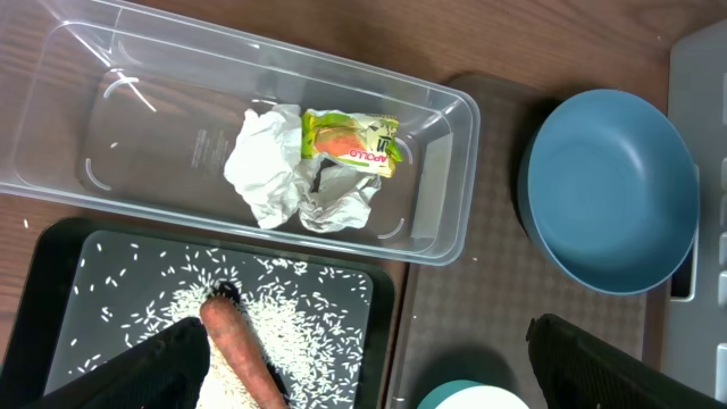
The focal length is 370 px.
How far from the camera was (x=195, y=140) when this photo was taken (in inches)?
12.93

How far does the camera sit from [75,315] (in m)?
0.29

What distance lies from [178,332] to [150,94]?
12.20 inches

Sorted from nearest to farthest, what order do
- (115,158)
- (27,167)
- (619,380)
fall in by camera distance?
(619,380), (27,167), (115,158)

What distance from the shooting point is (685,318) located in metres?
0.39

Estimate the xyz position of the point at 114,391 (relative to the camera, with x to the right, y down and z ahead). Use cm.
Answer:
(-4.3, 3.2, 6.2)

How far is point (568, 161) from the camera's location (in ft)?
1.32

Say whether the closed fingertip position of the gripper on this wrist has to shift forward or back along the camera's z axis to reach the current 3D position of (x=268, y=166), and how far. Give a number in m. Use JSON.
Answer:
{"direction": "forward", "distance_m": 0.207}

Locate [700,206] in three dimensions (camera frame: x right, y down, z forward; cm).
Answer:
(35.9, 0.1, 39.3)

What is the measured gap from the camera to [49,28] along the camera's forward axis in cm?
24.8

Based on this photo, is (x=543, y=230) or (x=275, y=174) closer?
(x=275, y=174)

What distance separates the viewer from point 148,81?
32.4 centimetres

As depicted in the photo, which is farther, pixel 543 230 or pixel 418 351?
pixel 543 230

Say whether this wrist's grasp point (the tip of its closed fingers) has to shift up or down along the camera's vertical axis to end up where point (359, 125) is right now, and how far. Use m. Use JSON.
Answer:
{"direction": "up", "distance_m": 0.099}

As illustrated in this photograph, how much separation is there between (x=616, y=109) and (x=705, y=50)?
0.15 metres

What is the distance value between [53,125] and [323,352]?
292 millimetres

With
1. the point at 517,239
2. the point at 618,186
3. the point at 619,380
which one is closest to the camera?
the point at 619,380

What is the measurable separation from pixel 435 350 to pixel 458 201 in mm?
162

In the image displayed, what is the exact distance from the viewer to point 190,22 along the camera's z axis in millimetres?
242

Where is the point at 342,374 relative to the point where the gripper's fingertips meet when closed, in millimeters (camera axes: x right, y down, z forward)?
(-21, 120, 239)

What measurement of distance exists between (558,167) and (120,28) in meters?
0.42

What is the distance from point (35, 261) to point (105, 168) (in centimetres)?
8.6

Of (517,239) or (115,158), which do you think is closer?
(115,158)

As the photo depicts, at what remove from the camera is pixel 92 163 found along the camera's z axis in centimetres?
30.9

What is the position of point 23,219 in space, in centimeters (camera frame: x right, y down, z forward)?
(-27.8, 1.2, 29.6)

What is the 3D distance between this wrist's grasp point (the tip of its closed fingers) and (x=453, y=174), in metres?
0.22

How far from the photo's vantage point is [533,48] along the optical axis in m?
0.41
